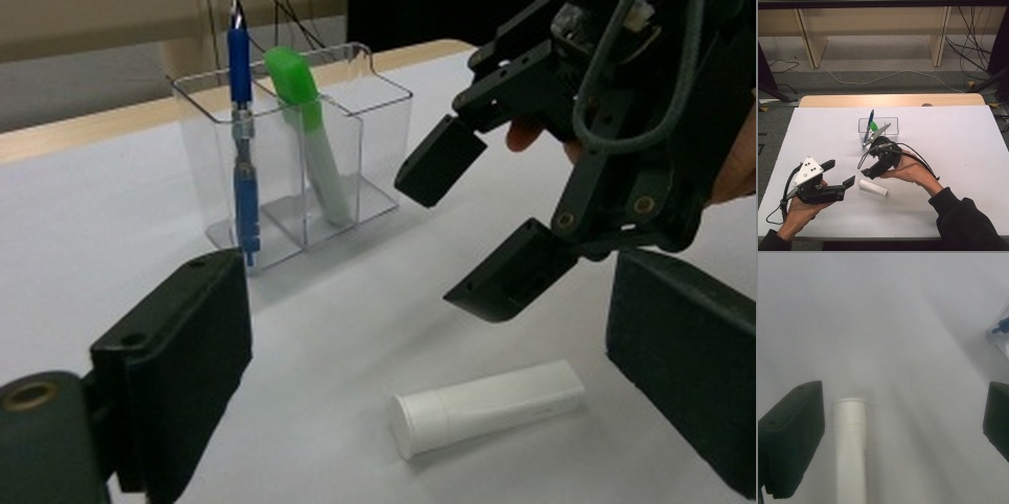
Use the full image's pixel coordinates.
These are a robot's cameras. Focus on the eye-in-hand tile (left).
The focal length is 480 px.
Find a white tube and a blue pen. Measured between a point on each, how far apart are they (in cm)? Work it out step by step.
White tube: at (488, 405), depth ≈ 21.0 cm
Blue pen: at (243, 130), depth ≈ 22.8 cm
Difference in the image plane ≈ 16.9 cm
Depth difference = 22.8 − 21.0 = 1.8 cm
Distance = √(difference in the image plane² + depth difference²) = √(16.9² + 1.8²) = 17.0 cm
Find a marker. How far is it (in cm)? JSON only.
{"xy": [305, 126], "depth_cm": 25.1}
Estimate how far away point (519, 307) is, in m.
0.161
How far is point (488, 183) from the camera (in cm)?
38.6
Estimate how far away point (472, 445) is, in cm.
21.7
